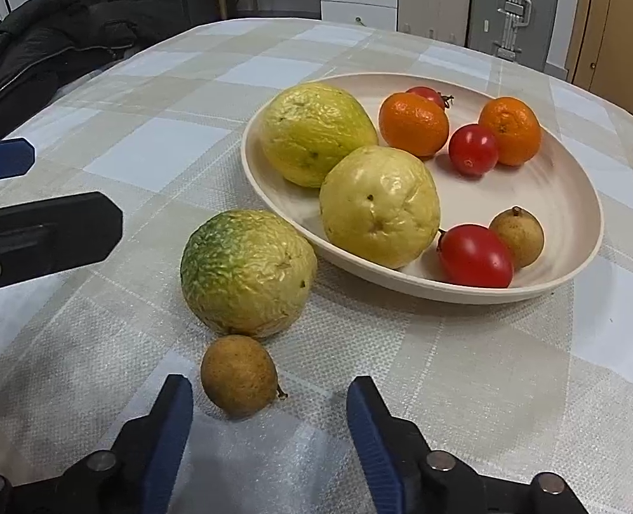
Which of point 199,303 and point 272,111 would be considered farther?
point 272,111

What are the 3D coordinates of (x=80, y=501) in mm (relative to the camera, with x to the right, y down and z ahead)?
(-43, 45, 52)

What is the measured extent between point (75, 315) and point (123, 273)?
0.100 ft

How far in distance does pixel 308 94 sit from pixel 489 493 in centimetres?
16.5

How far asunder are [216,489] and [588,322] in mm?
174

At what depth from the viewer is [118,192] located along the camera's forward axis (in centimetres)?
20.8

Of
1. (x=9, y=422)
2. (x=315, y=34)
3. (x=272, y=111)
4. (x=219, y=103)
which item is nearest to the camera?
(x=9, y=422)

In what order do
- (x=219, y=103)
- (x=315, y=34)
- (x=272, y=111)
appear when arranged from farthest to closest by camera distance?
1. (x=315, y=34)
2. (x=219, y=103)
3. (x=272, y=111)

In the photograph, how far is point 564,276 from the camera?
0.131m

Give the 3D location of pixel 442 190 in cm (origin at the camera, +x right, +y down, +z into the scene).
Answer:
(7.0, -3.8, 20.6)

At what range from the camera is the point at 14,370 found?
127mm

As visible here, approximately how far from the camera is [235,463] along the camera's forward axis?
11.1cm

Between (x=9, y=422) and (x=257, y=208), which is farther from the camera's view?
(x=257, y=208)

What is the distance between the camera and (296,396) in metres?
0.128

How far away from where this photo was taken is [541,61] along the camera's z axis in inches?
51.48

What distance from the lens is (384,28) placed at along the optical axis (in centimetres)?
154.9

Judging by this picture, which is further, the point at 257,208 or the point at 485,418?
the point at 257,208

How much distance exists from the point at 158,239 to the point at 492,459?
174 mm

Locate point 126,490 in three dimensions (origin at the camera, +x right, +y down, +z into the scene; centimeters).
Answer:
(-3.7, 4.6, 6.1)

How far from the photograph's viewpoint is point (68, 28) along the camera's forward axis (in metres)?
0.567

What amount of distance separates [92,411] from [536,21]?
179.6 centimetres

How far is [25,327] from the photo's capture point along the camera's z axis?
14.3 cm

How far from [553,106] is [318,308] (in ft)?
1.117
